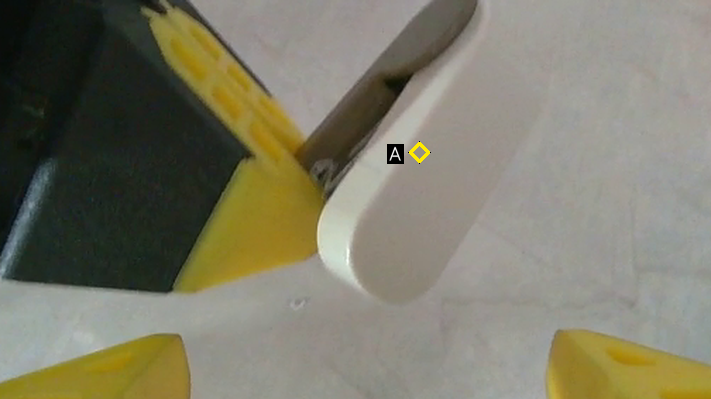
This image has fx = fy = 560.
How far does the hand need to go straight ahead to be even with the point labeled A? About 0.030 m, forward only.
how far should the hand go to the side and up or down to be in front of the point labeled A Shift it 0.011 m to the right and 0.025 m up.
